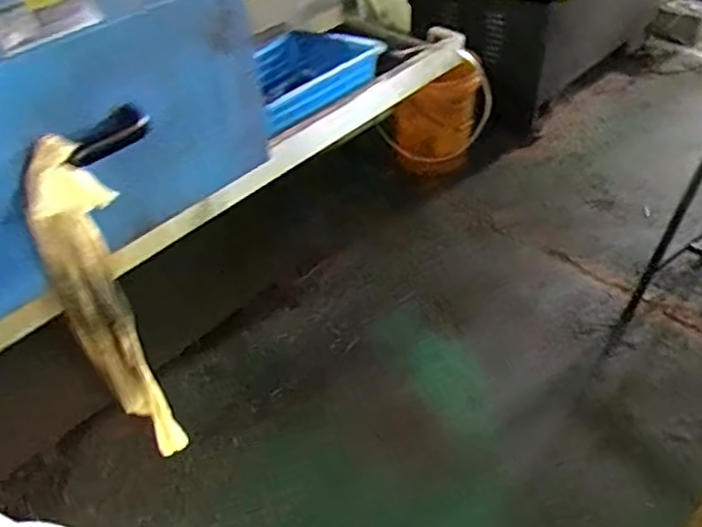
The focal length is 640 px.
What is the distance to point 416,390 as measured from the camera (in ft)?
6.075

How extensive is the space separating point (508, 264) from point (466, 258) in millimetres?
139

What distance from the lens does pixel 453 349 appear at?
188.1 centimetres

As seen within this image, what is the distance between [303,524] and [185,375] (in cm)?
52.1

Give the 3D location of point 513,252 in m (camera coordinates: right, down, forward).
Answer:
(0.548, -0.036, 2.188)

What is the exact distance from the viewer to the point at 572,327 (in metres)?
1.965

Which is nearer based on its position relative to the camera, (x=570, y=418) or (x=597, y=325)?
(x=570, y=418)

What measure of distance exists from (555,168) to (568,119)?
1.227 ft

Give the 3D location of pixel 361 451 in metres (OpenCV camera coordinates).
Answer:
(0.028, 0.532, 1.820)

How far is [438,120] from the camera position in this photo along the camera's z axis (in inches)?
99.09

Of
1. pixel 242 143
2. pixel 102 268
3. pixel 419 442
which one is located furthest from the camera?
pixel 419 442

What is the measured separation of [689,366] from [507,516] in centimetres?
68.8

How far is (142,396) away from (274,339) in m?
0.799

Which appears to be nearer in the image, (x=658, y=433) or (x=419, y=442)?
(x=658, y=433)

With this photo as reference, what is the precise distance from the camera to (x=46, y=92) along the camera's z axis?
2.645 ft

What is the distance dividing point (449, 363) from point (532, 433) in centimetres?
29.0

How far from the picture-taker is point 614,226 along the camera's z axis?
7.546 ft

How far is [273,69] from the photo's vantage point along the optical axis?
162.9cm

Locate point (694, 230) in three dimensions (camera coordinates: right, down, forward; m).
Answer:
(0.993, -0.094, 1.881)

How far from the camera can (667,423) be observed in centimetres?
162.6

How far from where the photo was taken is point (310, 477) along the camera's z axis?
179.8 centimetres

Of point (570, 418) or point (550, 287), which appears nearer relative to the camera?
point (570, 418)

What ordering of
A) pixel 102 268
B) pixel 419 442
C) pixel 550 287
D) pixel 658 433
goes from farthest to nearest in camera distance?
pixel 550 287 > pixel 419 442 > pixel 658 433 > pixel 102 268
